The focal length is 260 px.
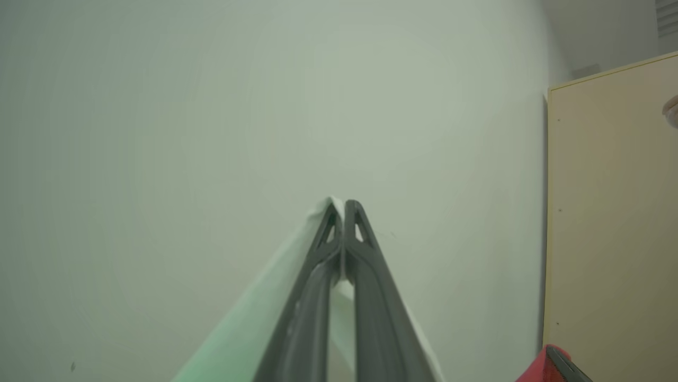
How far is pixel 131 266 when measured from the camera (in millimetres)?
294

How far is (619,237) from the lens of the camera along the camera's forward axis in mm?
759

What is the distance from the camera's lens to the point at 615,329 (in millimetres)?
723
